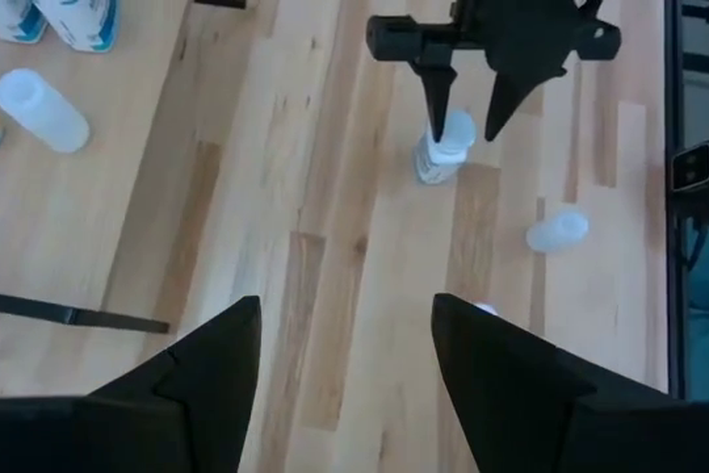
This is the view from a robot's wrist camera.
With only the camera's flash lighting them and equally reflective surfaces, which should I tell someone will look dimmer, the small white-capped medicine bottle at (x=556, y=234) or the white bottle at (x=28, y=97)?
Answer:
the small white-capped medicine bottle
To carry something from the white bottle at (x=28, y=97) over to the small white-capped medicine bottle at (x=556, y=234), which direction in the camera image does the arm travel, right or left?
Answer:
right
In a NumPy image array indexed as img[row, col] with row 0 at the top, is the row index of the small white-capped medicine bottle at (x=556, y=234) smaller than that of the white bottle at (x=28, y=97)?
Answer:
no
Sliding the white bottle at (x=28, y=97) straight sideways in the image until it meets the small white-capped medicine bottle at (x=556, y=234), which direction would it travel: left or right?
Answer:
right
